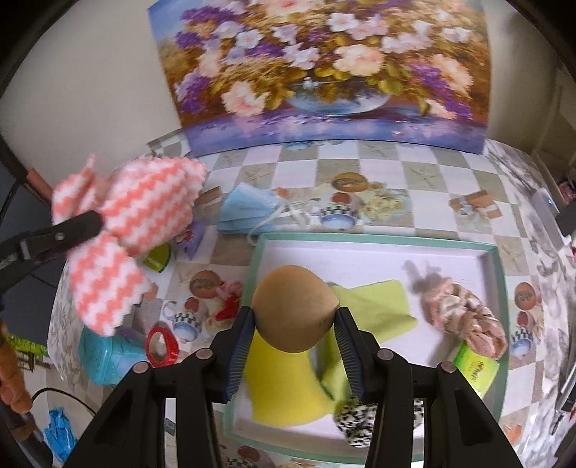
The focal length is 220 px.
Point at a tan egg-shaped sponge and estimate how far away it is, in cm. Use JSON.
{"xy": [293, 310], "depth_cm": 11.4}
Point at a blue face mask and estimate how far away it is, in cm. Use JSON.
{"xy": [248, 209], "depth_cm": 28.2}
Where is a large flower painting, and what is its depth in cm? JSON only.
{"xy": [324, 72], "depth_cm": 25.3}
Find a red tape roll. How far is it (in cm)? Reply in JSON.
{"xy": [162, 346], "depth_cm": 24.7}
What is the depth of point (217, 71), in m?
0.268
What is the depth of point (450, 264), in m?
0.211
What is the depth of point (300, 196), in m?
0.299
